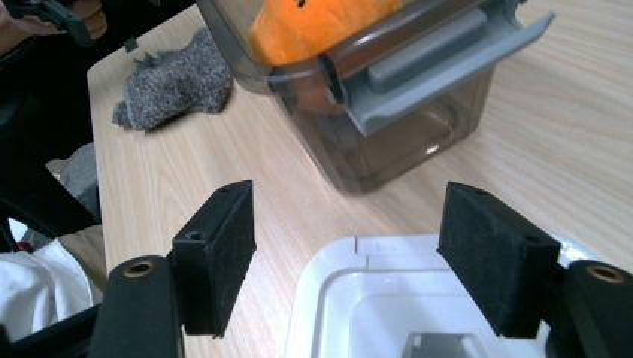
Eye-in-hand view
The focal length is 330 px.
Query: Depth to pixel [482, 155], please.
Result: roughly 0.23 metres
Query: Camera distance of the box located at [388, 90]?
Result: roughly 0.15 metres
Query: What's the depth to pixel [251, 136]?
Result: roughly 0.32 metres
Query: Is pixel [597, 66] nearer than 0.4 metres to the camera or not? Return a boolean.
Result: true
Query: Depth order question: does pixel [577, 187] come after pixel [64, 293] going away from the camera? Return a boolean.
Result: false
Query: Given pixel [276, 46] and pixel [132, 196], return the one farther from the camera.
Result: pixel [132, 196]
